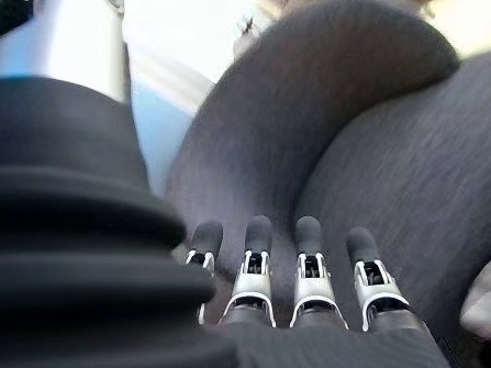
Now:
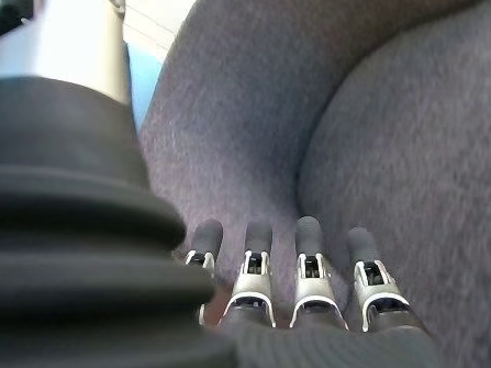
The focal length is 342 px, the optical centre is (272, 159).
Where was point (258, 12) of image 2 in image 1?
[270, 82]
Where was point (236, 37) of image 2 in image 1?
[252, 99]
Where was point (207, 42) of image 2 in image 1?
[230, 101]
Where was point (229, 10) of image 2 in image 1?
[248, 80]
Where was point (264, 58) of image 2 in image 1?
[272, 116]
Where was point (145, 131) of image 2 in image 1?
[175, 165]
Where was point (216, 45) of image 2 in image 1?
[237, 104]
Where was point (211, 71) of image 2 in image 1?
[231, 123]
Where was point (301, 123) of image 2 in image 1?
[299, 167]
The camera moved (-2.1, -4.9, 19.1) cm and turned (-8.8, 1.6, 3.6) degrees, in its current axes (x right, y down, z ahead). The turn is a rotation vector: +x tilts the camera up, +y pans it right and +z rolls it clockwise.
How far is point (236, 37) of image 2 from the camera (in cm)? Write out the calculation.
Same point in image 1: (252, 99)
Lens distortion: small
Without the rotation = (252, 99) rotated by (8.8, -1.6, -3.6) degrees = (236, 45)
Parallax in y = 45 − 37 = 8 px, too small to triangulate
Estimated depth ≈ 76.0 cm
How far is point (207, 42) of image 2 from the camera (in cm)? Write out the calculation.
Same point in image 1: (230, 101)
Lens distortion: small
Without the rotation = (230, 101) rotated by (8.8, -1.6, -3.6) degrees = (213, 48)
Parallax in x = 213 − 207 = 6 px, too small to triangulate
Estimated depth ≈ 76.4 cm
